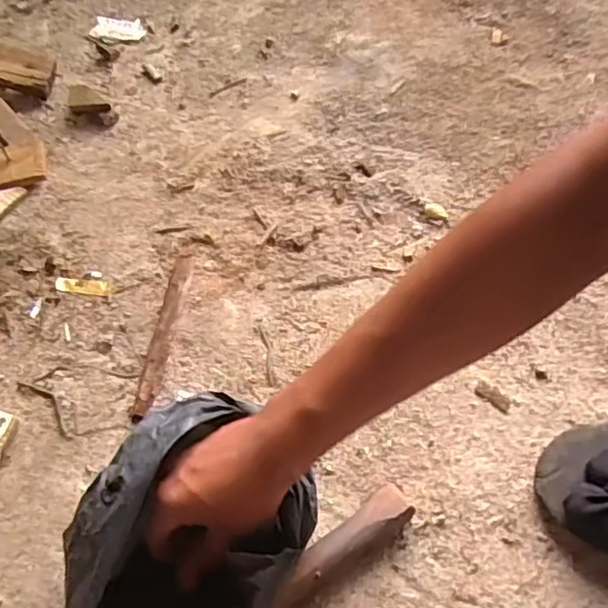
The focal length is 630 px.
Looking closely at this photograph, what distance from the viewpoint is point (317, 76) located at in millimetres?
767

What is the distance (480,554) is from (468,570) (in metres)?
0.016

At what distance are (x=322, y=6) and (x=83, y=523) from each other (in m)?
0.717

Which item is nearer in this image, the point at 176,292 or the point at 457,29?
the point at 176,292

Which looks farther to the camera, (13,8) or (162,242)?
(13,8)

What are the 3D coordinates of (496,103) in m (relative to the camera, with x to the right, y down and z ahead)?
(0.231, -0.242, 0.750)

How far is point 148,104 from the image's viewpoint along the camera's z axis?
745 millimetres

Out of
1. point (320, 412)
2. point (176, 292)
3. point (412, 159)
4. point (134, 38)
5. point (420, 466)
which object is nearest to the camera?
point (320, 412)

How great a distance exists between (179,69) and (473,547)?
2.062 feet

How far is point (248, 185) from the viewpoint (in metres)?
0.689

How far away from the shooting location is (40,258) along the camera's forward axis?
63.4 cm

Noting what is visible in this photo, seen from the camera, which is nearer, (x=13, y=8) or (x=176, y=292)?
(x=176, y=292)

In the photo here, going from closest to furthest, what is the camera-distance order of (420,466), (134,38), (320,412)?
(320,412) → (420,466) → (134,38)

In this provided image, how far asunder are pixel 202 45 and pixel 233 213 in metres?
0.278

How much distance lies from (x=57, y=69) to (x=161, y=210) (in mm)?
279

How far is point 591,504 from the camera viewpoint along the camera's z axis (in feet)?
1.606

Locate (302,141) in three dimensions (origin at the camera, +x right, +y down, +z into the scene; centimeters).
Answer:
(-0.2, -18.9, 72.0)

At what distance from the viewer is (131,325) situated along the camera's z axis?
0.597 m

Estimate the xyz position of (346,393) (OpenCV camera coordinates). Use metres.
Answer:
(0.026, 0.055, 0.394)

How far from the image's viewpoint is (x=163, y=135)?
28.21 inches

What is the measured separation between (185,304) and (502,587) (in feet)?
1.178

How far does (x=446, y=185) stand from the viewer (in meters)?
0.693

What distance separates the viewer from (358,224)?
0.670m
